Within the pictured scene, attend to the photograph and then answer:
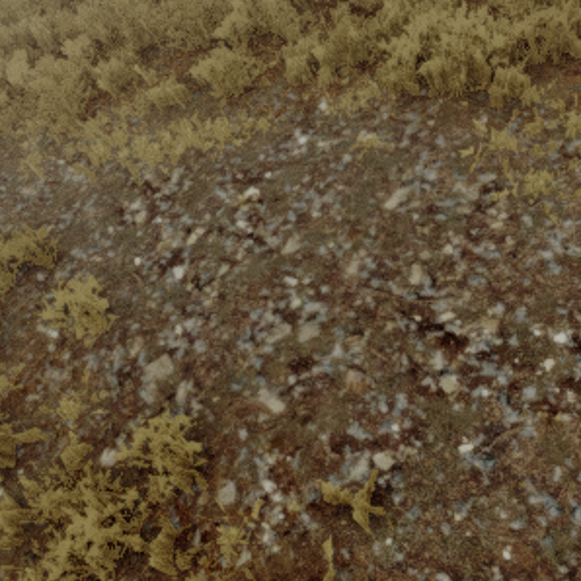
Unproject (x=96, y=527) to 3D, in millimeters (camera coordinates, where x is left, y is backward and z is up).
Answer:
(1315, -4062, -1606)

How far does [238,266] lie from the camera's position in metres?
5.65

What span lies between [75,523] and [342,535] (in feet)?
5.91

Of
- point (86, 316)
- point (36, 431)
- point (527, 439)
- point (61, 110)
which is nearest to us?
point (527, 439)

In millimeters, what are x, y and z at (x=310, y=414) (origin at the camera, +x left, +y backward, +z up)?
(-142, -4704, -953)

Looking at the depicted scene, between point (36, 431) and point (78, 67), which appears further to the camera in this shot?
point (78, 67)

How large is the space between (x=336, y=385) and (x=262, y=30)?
14.9ft

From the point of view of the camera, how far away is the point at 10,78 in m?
7.73

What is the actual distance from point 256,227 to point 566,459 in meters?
3.21

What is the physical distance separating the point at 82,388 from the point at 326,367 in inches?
87.2

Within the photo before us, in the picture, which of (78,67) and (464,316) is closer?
(464,316)

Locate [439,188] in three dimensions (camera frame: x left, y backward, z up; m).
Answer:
(-1.26, -5.49, 0.86)

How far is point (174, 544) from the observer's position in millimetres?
4452

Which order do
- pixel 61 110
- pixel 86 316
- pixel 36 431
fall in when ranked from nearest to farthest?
pixel 36 431, pixel 86 316, pixel 61 110

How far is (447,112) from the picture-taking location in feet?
19.4

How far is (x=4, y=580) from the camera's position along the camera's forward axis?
14.3 feet

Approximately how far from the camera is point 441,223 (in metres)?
5.29

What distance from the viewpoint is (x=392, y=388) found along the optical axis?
4.64 m

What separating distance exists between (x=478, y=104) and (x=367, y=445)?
3326 mm

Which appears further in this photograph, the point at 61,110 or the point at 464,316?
the point at 61,110

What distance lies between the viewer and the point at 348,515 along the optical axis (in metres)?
4.24

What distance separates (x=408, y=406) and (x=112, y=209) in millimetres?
3794

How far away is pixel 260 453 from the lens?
465cm
